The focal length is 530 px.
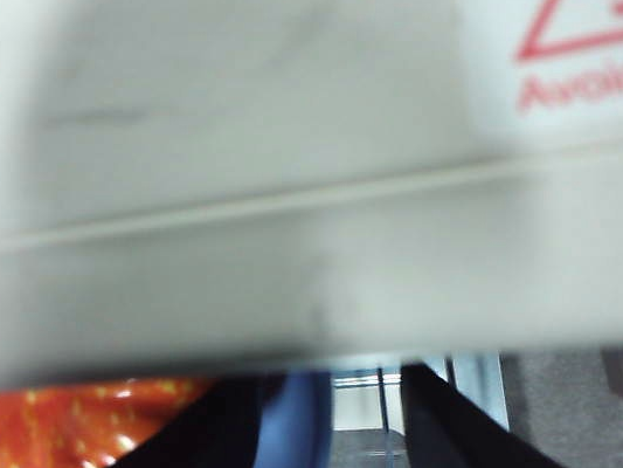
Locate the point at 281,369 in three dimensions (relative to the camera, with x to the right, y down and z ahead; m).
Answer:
(-0.006, 0.025, 0.096)

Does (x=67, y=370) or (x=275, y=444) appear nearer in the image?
(x=67, y=370)

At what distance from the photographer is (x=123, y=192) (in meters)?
0.10

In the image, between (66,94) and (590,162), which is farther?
(66,94)

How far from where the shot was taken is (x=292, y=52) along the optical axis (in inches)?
3.94

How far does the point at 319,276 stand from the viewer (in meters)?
0.09

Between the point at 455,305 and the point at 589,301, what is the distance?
2.2 cm

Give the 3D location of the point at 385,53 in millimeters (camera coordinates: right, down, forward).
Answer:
(13, -33, 96)

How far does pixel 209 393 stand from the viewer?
0.330 ft

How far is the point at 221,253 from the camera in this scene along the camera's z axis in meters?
0.10

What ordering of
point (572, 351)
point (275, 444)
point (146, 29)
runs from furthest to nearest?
point (572, 351)
point (275, 444)
point (146, 29)

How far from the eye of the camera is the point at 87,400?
11.7 centimetres

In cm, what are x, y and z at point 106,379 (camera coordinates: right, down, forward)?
(-4.0, 2.8, 10.3)

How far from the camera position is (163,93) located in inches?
4.17

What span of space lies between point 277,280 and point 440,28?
0.176ft

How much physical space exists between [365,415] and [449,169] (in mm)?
162

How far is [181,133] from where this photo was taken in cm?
10.3

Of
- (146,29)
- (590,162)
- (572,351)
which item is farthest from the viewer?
(572,351)

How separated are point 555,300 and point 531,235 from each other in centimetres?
1.2

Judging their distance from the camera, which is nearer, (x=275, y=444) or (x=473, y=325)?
(x=473, y=325)

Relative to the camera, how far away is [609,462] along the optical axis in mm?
199
